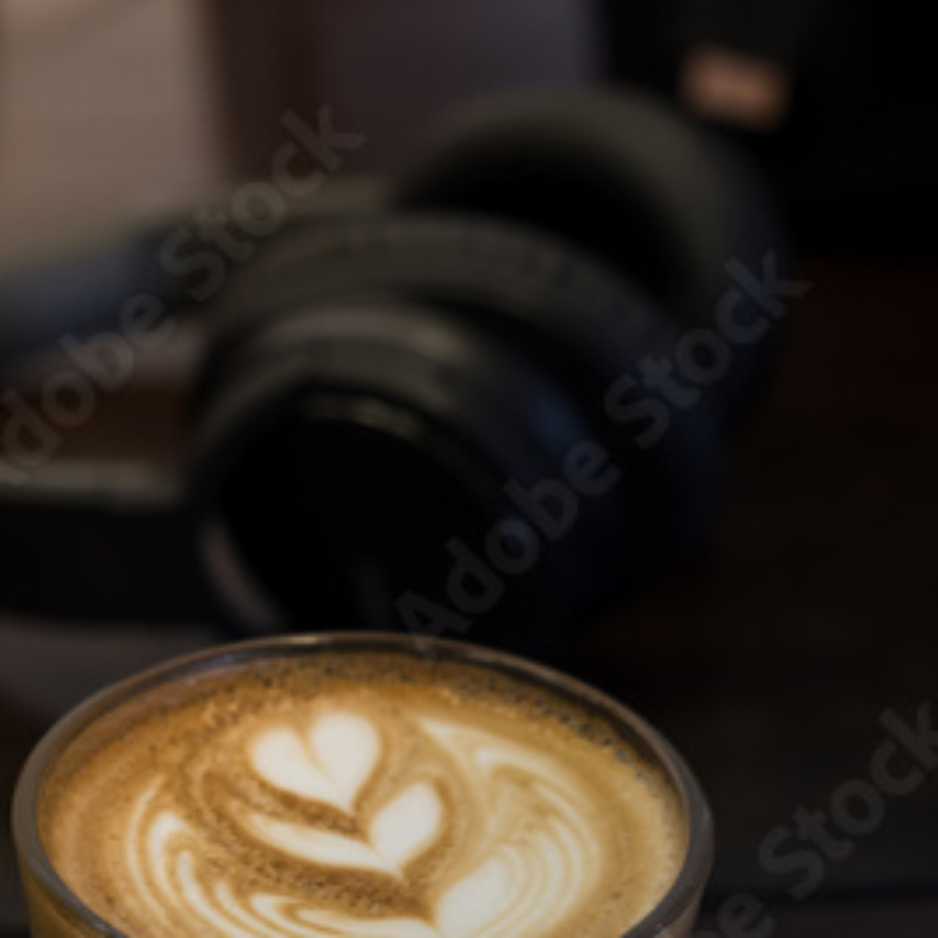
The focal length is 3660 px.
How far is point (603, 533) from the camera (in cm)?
59.6
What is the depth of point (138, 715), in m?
0.484
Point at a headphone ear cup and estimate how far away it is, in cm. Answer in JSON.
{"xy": [505, 323], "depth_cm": 60.1}
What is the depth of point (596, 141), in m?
0.697
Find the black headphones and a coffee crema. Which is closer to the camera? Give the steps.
Black headphones: pixel (344, 393), depth ≈ 58.1 cm
Coffee crema: pixel (362, 827), depth ≈ 47.4 cm
Depths: 47.4 < 58.1
Closer: coffee crema
